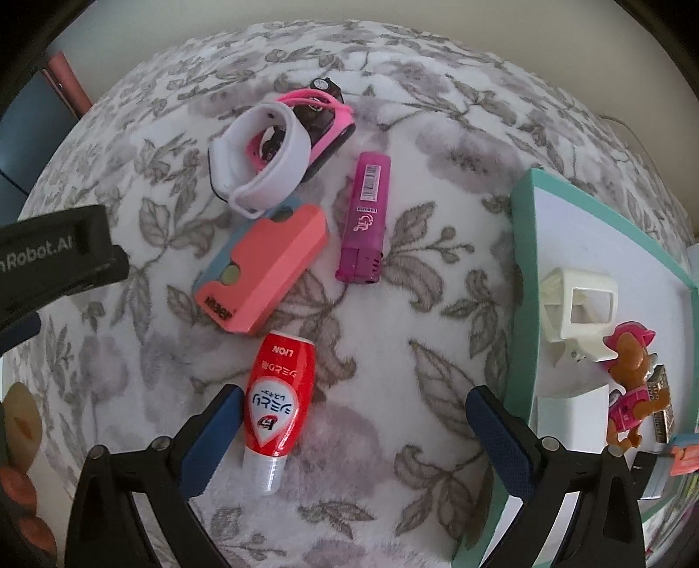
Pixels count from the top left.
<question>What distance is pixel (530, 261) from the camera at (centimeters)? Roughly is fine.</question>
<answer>about 11 centimeters</answer>
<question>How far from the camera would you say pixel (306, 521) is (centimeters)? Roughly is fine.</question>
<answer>about 10 centimeters</answer>
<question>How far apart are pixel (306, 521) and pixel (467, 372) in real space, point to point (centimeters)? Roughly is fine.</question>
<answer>about 11 centimeters</answer>
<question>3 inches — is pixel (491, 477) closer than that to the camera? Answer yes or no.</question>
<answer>no</answer>
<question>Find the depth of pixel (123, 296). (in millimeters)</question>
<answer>about 128 millimeters</answer>
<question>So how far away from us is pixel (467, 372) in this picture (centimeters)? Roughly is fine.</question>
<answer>about 12 centimeters</answer>
